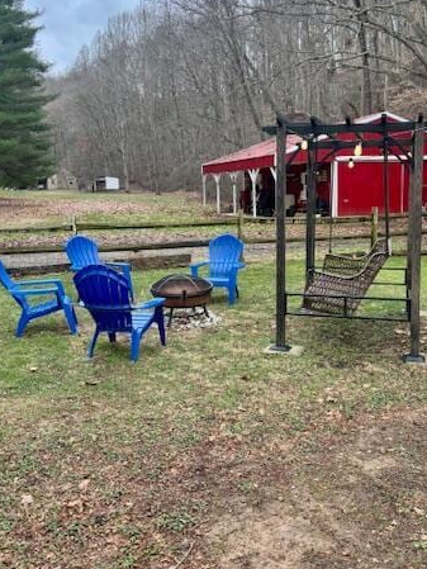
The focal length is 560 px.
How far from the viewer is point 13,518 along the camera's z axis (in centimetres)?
277

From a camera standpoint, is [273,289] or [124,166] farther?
[124,166]

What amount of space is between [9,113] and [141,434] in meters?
23.4

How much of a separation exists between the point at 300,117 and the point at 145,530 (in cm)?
371

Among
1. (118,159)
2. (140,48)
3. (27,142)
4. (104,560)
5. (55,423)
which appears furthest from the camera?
(118,159)

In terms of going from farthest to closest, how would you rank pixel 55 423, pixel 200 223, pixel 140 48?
pixel 140 48 > pixel 200 223 > pixel 55 423

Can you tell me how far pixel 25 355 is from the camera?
17.1ft

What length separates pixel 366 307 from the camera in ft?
21.7

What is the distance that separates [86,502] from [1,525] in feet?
1.29

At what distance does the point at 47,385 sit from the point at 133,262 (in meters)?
5.29

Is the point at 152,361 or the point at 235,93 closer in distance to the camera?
the point at 152,361

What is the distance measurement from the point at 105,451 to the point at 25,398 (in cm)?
112

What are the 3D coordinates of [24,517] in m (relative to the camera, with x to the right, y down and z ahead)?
(-0.90, 1.12, 2.77)

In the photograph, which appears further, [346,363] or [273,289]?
[273,289]

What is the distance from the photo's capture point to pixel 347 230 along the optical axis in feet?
48.4

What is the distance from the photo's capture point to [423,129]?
14.5 ft

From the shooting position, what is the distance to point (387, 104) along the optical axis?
25596mm

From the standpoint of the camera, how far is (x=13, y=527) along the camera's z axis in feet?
8.86

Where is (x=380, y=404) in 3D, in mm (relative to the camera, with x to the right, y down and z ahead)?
(1191, 855, 3926)

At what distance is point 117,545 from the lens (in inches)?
99.8

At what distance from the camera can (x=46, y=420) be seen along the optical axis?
3.86 metres

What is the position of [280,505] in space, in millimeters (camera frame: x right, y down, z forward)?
(335, 1089, 2777)

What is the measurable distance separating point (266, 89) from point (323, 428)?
987 inches
